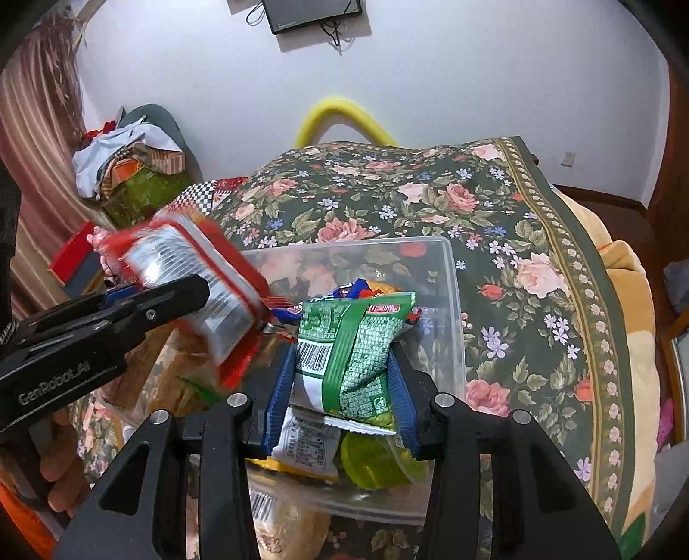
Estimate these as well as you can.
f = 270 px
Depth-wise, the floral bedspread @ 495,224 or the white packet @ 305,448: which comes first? white packet
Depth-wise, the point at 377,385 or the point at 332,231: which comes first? point at 377,385
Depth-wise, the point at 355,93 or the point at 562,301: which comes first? point at 562,301
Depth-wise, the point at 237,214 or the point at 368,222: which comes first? point at 368,222
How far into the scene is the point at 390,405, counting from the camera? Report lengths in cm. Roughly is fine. 10
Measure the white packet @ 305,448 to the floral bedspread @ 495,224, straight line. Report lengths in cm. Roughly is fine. 29
